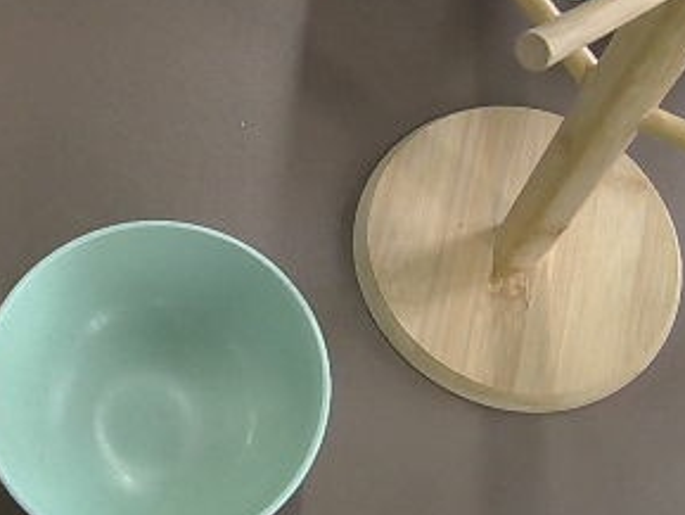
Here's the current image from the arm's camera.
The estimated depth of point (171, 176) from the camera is 20.1 inches.
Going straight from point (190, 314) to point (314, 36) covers 6.9 inches.
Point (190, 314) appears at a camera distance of 17.9 inches.
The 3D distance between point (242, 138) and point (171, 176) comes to 1.6 inches.
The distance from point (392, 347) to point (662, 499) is 5.1 inches.
